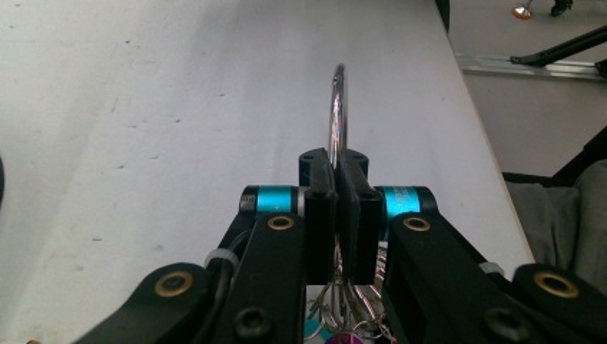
Taking depth into account, what's the distance between the spot at pixel <181, 144> and the spot at pixel <236, 123>?
=> Roughly 3.6 cm.
Is the spot at pixel <498, 111> or the spot at pixel <181, 144> the nearer one?
=> The spot at pixel <181, 144>.
Give me the direct distance from the spot at pixel <470, 235> to the spot at pixel <498, 111>.
=> Roughly 103.3 cm.
Please tell me the depth of the spot at pixel <35, 27> as seen from the camera.
=> Roughly 23.0 cm.
